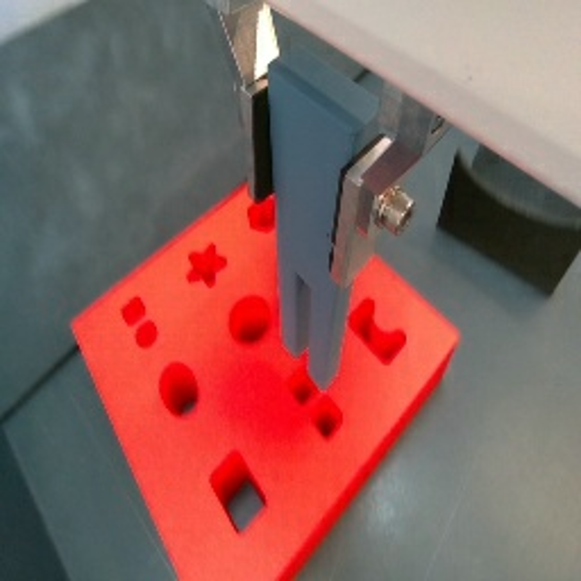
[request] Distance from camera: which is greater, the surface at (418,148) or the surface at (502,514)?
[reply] surface at (502,514)
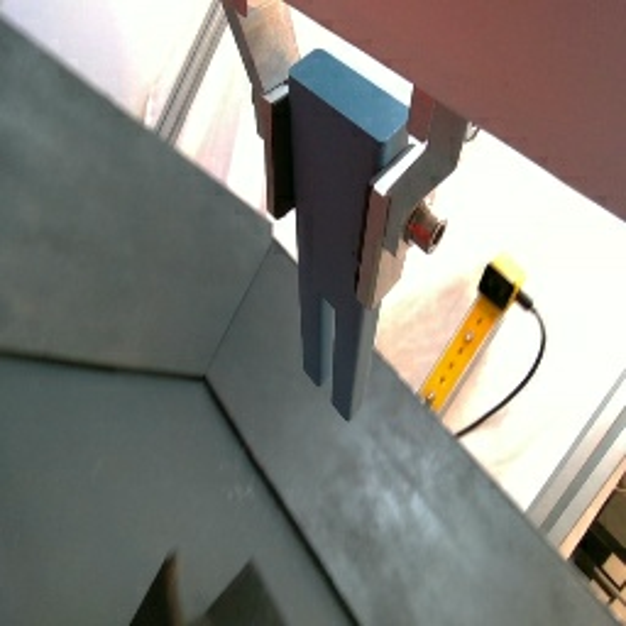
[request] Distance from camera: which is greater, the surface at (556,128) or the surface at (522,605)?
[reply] surface at (522,605)
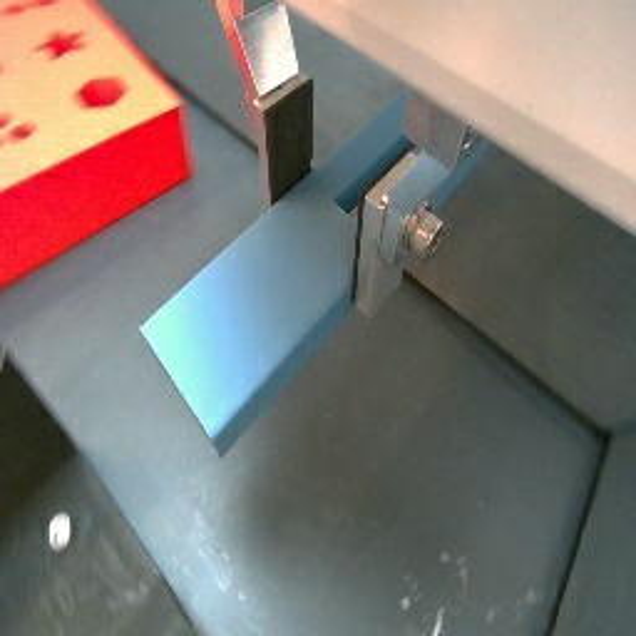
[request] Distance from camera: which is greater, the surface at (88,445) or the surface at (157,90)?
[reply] surface at (157,90)
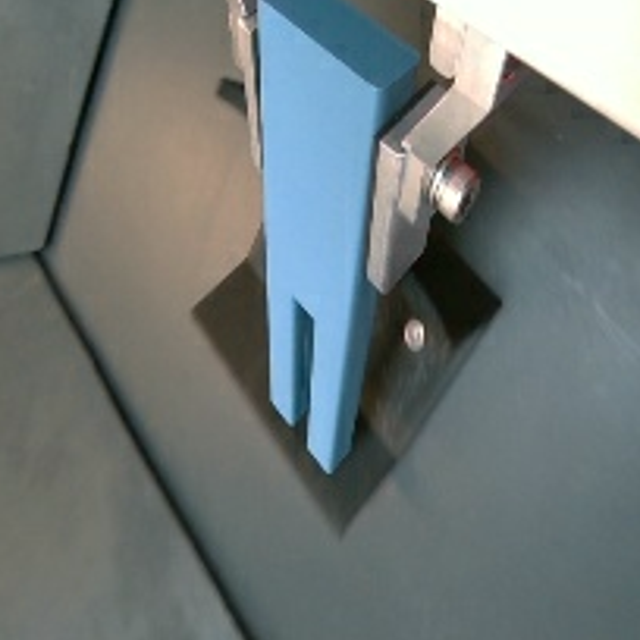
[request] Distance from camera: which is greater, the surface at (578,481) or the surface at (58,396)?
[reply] surface at (58,396)
